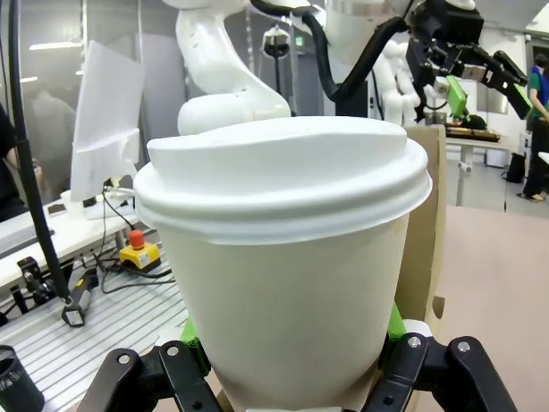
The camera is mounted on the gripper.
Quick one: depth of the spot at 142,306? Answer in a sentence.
The spot at 142,306 appears at a camera distance of 0.630 meters.
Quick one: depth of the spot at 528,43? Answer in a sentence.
The spot at 528,43 appears at a camera distance of 3.843 meters.
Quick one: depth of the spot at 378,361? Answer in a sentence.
The spot at 378,361 appears at a camera distance of 0.103 meters.
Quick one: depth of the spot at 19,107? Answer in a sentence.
The spot at 19,107 appears at a camera distance of 0.367 meters.
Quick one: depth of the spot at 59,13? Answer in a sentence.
The spot at 59,13 appears at a camera distance of 2.033 meters.
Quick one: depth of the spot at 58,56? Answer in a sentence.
The spot at 58,56 appears at a camera distance of 2.160 meters.
